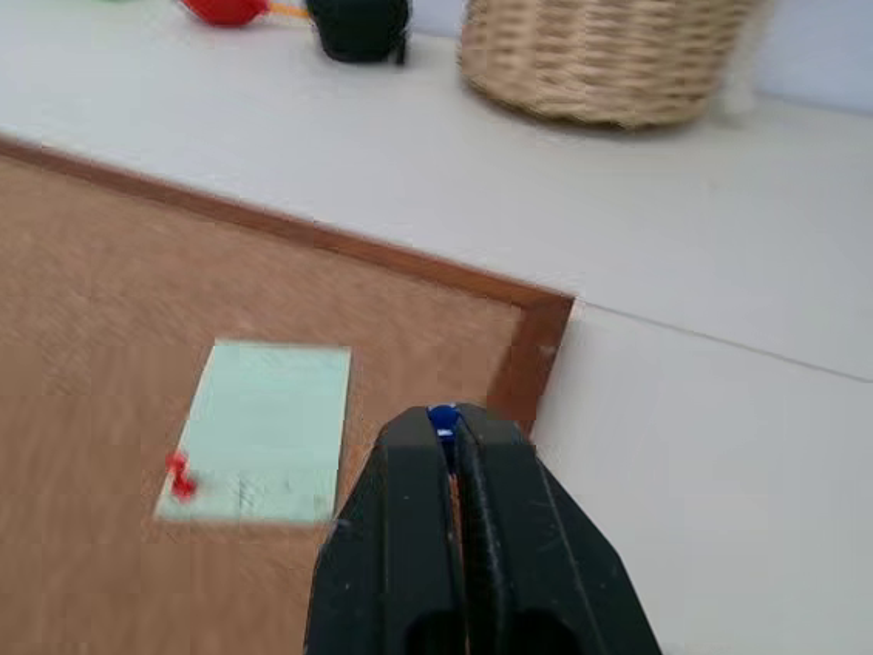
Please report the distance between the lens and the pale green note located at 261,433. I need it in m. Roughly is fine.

0.19

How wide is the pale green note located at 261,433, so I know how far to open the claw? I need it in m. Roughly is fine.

0.05

